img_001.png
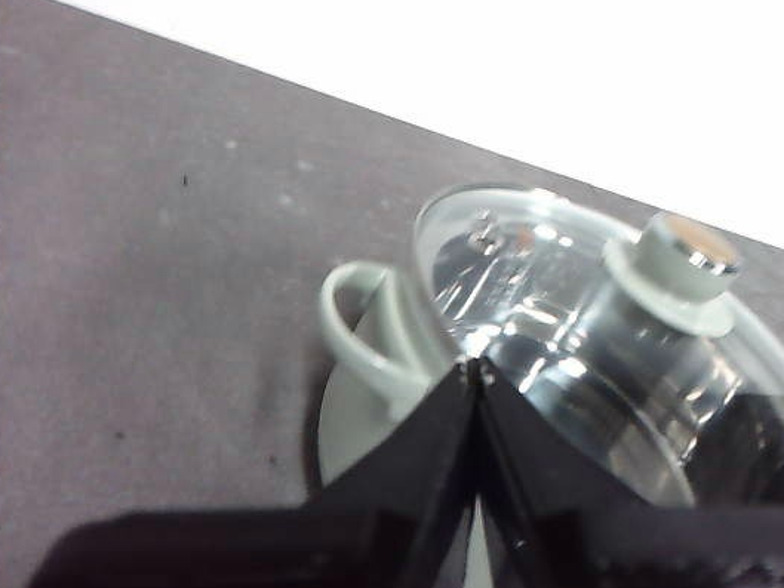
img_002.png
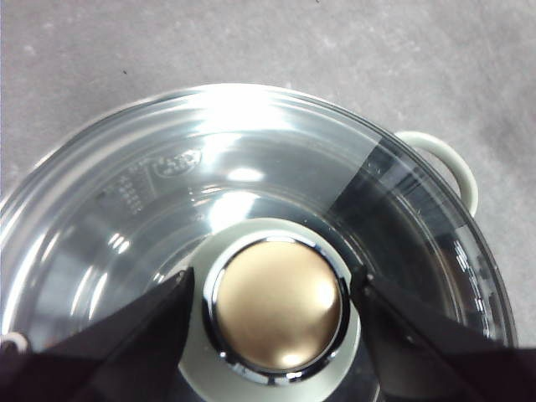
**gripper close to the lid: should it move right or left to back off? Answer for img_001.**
left

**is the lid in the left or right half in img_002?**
left

